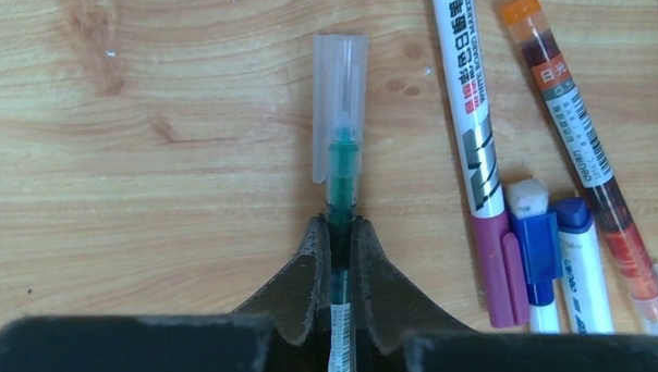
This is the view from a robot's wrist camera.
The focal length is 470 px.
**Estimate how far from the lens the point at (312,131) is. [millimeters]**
142mm

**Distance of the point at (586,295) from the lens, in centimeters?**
14.4cm

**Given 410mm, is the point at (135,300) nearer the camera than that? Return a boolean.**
true

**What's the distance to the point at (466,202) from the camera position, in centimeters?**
14.7cm

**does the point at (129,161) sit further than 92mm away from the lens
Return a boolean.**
true

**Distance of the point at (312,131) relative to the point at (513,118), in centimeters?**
6.0cm

